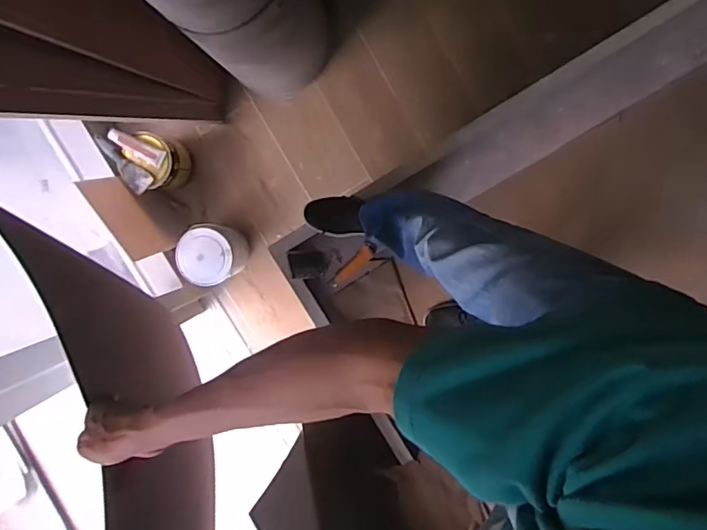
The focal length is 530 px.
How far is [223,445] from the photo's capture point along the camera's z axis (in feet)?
6.269

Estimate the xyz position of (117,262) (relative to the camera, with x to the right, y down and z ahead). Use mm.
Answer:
(-766, -8, 1701)

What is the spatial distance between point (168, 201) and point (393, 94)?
0.822m

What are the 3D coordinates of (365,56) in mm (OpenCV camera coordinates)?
(39, -676, 1700)

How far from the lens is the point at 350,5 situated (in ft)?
5.304

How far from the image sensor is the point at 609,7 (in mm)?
1706

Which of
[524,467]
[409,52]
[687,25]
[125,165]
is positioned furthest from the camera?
[409,52]

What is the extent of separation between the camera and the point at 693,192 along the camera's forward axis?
127.1cm

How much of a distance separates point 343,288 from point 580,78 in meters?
0.763

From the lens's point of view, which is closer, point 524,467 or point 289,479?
point 524,467

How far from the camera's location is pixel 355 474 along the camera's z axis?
116.6cm

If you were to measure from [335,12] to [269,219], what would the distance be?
677 mm

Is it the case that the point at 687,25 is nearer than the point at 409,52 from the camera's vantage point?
Yes

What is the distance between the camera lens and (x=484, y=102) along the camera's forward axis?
181.9cm

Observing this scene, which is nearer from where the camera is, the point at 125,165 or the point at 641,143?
the point at 641,143

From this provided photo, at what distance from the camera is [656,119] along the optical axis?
124.0cm

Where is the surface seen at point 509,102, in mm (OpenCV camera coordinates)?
(371, -386, 1247)

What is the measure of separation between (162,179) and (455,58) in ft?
3.380

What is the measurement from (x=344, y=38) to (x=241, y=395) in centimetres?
148.6

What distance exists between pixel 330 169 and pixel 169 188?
52.6 cm

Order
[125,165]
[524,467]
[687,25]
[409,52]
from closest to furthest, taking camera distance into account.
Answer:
1. [524,467]
2. [687,25]
3. [125,165]
4. [409,52]

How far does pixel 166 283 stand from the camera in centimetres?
161.8

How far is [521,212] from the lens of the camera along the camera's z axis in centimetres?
123.7
